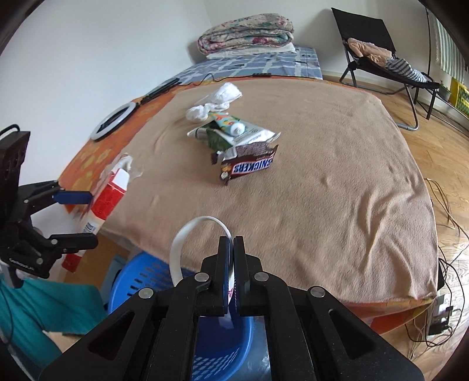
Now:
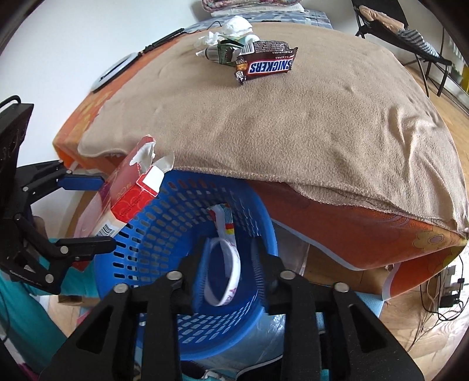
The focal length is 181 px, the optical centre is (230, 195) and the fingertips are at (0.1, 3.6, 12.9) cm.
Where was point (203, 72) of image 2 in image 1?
[194, 158]
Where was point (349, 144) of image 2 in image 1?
[311, 250]
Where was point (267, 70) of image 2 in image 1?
[249, 170]
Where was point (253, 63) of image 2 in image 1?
[237, 165]
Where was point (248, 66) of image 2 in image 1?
[232, 168]
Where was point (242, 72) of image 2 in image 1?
[227, 172]
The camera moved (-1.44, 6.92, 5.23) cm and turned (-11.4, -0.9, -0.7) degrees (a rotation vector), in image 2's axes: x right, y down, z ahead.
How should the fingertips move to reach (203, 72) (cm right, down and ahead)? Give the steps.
Match in image 1: (194, 158)
Lens distortion: too large to triangulate
Depth ≈ 23.1 cm
Right of the camera ≈ -4.2 cm
Down from the camera ≈ -19.1 cm
From the fingertips = (right, down, depth) - fingertips = (-4.2, -19.1, 23.1) - (0.1, 3.6, 12.9) = (-4.3, -22.7, 10.2) cm
Between the fingers? no
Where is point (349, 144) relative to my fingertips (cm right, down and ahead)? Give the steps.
Match in image 1: (311, 250)
Lens distortion: too large to triangulate
Depth ≈ 12.8 cm
Right of the camera ≈ 10.3 cm
Down from the camera ≈ -4.4 cm
From the fingertips = (right, down, depth) - fingertips = (10.3, -4.4, 12.8) - (0.1, 3.6, 12.9) = (10.2, -8.0, -0.1) cm
Between the fingers? no
